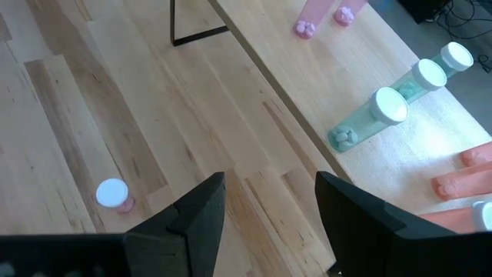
Question: Would pulling the pink bottle @ (310, 24) toward the white cap @ (388, 102) mean dragging it to the right in the image?
Answer: Yes.

Question: Suppose the pink bottle @ (310, 24) stays put and the white cap @ (388, 102) gets nudged toward it. Seen from the camera, does the white cap @ (388, 102) slide right or left?
Answer: Left.

Question: To focus on the pink bottle @ (310, 24) instead of the white cap @ (388, 102), should a photographer set the lens farther or nearer?
Answer: Farther.

Question: Does the pink bottle @ (310, 24) fail to be farther from the camera than the white cap @ (388, 102)?
Answer: No.

